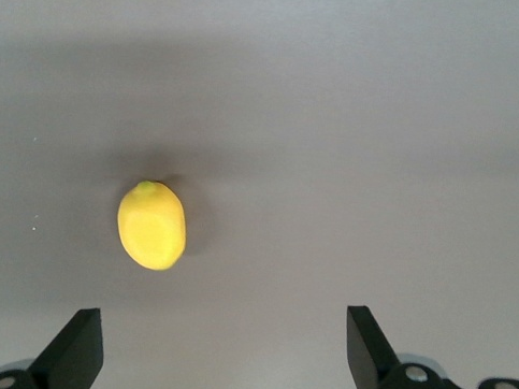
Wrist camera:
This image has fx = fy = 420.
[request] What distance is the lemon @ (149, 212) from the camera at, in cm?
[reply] 38.0 centimeters
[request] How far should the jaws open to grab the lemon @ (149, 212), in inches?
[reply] 2.4 inches
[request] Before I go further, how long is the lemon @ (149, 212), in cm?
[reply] 8.6 centimeters
